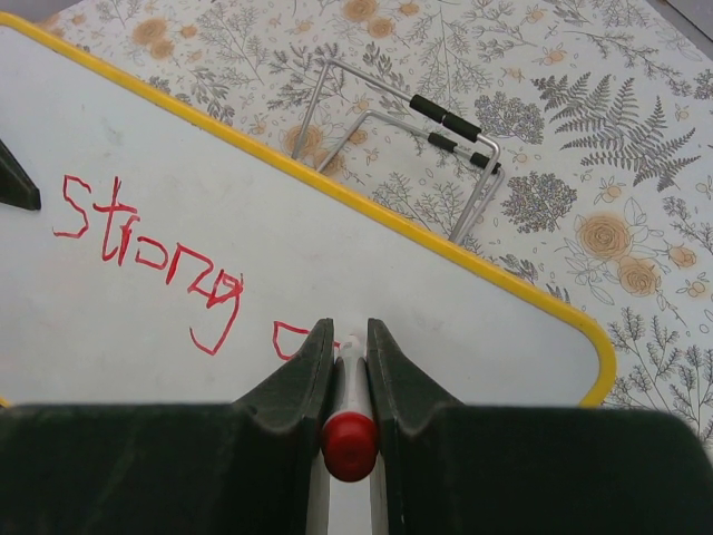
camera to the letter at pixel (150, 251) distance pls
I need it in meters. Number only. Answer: 0.230
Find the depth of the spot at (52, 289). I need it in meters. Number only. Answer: 0.264
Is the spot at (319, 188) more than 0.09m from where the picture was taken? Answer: yes
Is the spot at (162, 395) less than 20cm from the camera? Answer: no
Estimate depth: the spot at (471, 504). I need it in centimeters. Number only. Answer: 3.3
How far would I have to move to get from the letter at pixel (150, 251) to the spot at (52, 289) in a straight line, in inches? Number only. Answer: 3.4
